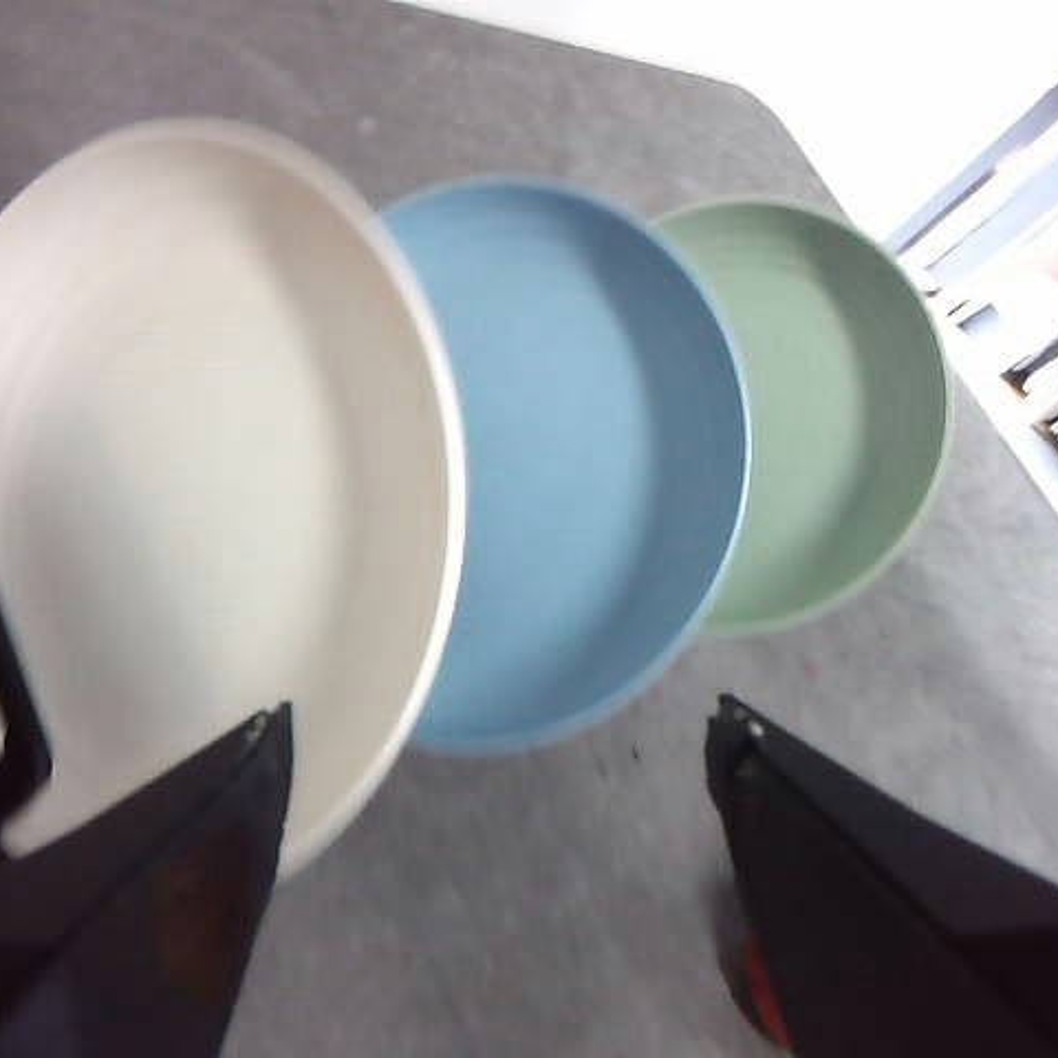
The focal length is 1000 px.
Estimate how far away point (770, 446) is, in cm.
47.1
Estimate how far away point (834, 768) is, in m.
0.109
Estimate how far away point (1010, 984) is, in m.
0.071
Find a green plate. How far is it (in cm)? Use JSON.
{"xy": [836, 347], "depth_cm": 46.4}
